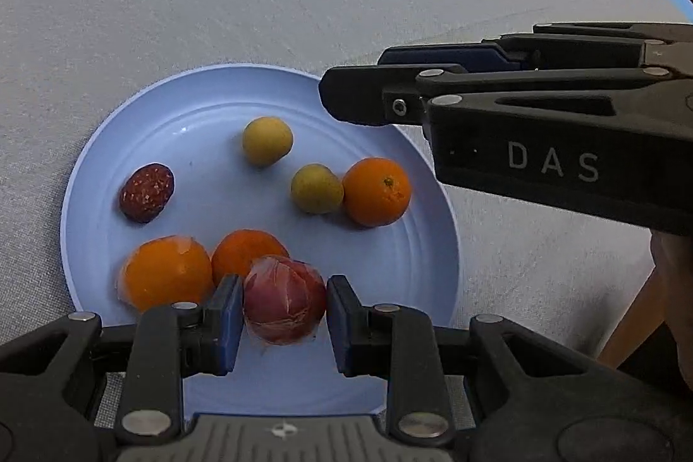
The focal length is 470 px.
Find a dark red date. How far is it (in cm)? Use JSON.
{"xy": [148, 190], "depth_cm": 22.1}
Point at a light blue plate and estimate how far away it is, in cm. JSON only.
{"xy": [187, 122], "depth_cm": 25.8}
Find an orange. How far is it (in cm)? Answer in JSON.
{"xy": [377, 187], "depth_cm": 24.2}
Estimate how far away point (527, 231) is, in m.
0.294
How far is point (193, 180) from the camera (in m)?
0.246
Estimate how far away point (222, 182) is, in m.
0.250
